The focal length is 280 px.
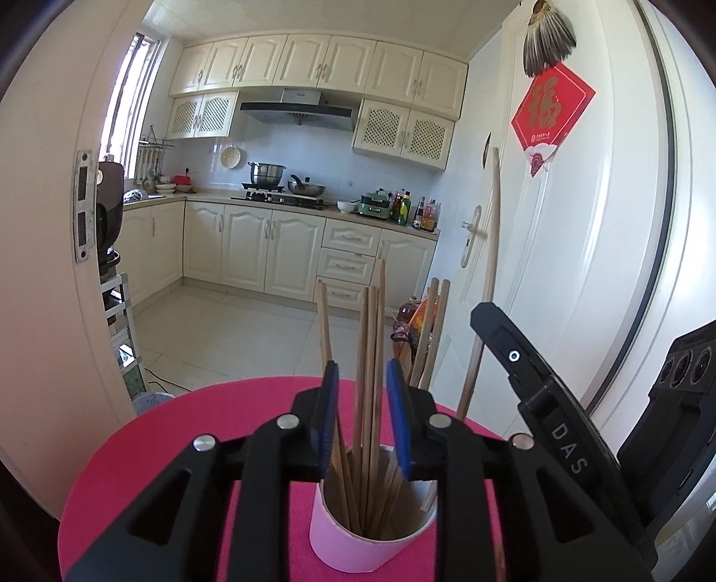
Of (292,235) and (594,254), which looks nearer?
(594,254)

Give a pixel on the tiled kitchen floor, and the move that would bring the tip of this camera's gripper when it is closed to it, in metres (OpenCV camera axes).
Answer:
[251,327], offset (-0.755, 0.152, 1.669)

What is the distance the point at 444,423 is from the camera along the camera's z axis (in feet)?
0.251

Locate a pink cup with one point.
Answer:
(354, 542)

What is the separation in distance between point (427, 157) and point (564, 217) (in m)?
1.784

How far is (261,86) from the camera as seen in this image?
163.5 centimetres

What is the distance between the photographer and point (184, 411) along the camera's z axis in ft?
0.887

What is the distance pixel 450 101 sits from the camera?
5.504ft

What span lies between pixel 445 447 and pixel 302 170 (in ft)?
8.303

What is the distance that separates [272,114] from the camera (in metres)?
1.829

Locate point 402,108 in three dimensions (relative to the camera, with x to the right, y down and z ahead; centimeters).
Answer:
(33.4, -152.9, 179.9)

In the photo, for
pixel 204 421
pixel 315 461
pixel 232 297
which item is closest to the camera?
pixel 315 461

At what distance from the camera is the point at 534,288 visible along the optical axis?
22.43 inches

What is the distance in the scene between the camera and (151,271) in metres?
1.615

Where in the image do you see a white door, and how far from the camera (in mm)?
(560, 269), 475 mm

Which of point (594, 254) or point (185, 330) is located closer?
point (594, 254)

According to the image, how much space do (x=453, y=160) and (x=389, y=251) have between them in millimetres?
874

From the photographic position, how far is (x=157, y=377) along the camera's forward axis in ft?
3.674

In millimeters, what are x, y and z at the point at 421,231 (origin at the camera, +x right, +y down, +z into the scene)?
(455, -518, 1994)

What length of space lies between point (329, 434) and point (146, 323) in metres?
2.039

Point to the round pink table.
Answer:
(179, 448)
